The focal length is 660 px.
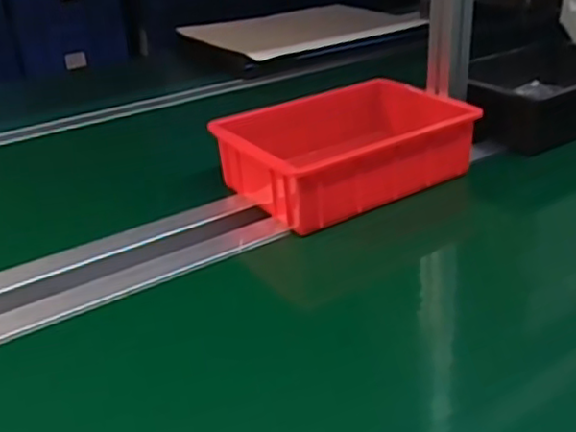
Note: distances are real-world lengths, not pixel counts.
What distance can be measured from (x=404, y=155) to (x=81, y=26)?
206.4cm

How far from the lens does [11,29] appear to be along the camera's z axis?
7.747 feet

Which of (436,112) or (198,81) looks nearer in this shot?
(436,112)

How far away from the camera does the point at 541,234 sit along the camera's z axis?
4.414 ft

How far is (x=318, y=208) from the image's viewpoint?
2.418 feet

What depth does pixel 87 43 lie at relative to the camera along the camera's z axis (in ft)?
8.36

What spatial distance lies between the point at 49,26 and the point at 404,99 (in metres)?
1.91

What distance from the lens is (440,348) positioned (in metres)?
1.09

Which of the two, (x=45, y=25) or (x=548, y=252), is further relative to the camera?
(x=45, y=25)

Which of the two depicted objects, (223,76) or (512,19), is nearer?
(223,76)

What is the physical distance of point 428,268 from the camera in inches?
41.23

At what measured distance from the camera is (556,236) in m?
1.35

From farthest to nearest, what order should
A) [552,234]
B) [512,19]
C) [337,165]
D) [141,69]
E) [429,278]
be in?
[141,69]
[512,19]
[552,234]
[429,278]
[337,165]

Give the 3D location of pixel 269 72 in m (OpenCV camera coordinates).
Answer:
(-0.036, -0.281, 1.290)

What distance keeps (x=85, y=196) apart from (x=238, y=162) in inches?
40.60

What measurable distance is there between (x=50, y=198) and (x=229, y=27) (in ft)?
2.08

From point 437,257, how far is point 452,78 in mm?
303

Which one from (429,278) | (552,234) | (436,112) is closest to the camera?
(436,112)

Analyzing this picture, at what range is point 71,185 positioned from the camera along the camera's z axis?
172.9cm

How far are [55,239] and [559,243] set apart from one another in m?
1.23

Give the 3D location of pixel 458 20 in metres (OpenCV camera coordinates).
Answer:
(0.223, -0.256, 0.851)

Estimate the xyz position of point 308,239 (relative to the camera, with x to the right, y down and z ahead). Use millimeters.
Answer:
(24, 27, 761)

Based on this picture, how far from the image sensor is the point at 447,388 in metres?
1.11
